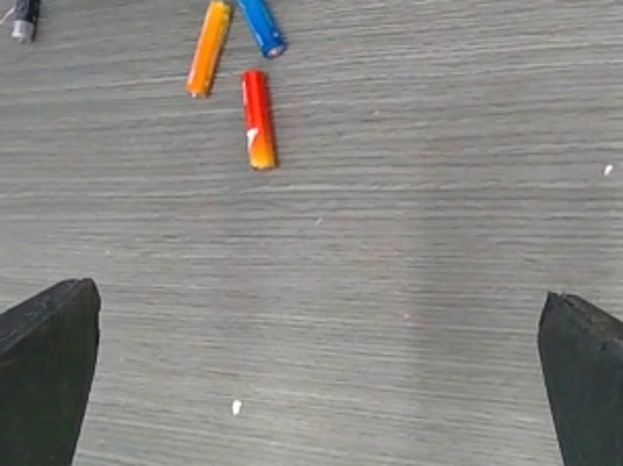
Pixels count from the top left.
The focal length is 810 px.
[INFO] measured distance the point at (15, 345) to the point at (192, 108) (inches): 10.2
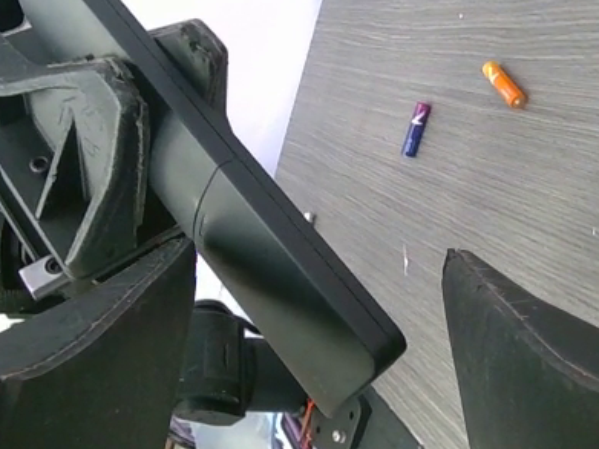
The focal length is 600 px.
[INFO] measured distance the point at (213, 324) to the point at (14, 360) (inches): 16.4
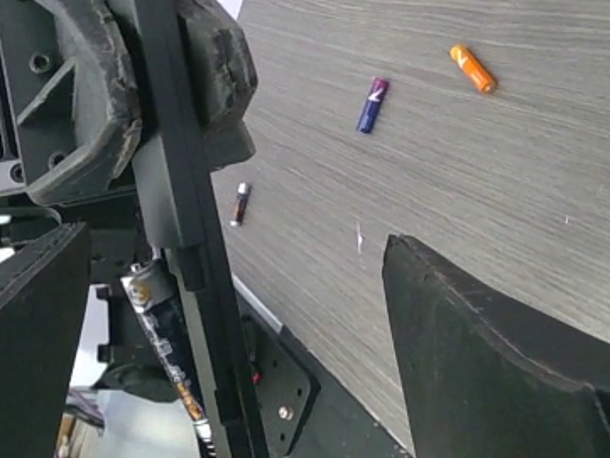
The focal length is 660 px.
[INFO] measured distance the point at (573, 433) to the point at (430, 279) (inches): 1.9
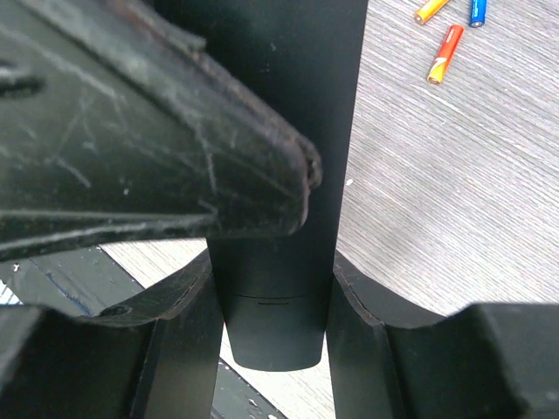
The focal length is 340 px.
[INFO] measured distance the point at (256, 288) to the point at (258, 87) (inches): 2.5
